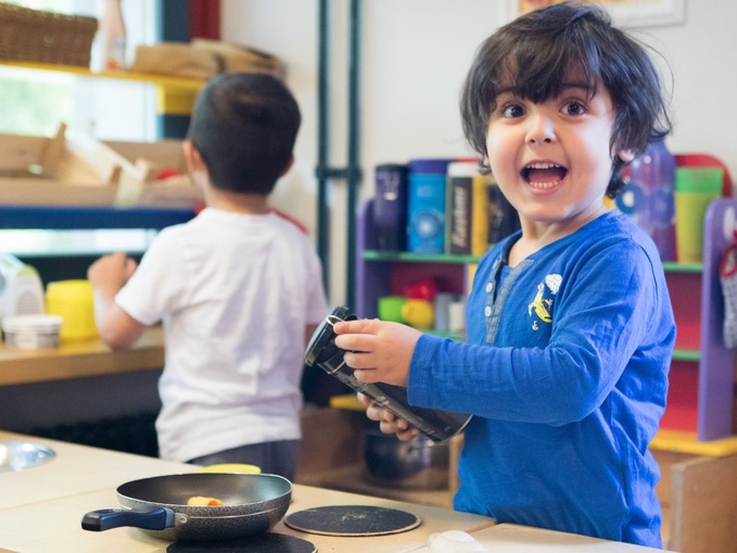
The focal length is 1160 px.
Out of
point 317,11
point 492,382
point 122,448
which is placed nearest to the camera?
point 492,382

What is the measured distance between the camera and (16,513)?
4.85 ft

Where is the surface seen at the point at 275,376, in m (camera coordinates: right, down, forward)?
(-0.18, 0.19, 2.24)

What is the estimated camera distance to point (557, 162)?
143cm

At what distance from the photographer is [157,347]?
2.63 metres

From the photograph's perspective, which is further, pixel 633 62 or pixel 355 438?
pixel 355 438

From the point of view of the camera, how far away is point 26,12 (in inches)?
109

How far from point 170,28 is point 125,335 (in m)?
1.43

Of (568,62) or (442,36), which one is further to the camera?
(442,36)

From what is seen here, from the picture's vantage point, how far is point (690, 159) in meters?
2.68

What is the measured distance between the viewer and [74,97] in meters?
3.31

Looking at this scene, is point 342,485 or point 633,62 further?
point 342,485

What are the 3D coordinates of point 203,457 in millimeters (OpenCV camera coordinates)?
(-304, 335, 2149)

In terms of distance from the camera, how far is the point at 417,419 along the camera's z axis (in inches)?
56.8

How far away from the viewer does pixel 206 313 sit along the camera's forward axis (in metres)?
2.20

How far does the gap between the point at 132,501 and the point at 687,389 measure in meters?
1.74

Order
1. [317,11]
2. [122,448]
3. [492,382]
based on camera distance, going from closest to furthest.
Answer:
1. [492,382]
2. [122,448]
3. [317,11]

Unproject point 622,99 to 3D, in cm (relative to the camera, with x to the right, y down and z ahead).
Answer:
(32, -22, 147)

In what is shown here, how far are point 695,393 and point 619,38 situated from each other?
1.43 metres

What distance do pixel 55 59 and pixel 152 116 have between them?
0.62m

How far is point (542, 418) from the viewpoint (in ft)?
4.29

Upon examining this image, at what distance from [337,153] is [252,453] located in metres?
1.44

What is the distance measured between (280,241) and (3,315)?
0.81 metres
